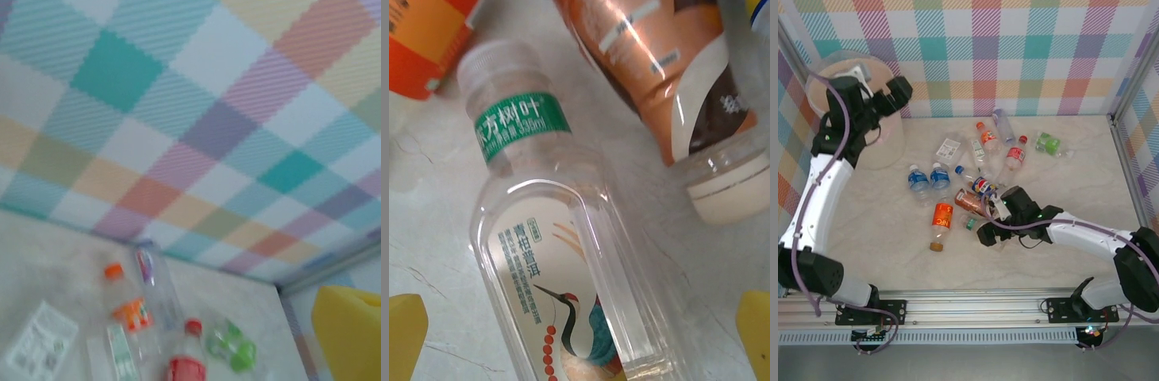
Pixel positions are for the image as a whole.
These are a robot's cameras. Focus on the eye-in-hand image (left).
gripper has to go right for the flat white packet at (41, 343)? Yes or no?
No
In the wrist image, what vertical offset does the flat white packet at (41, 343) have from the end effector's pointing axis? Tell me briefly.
Target offset 11 in down.
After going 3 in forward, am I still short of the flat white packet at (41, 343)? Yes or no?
Yes
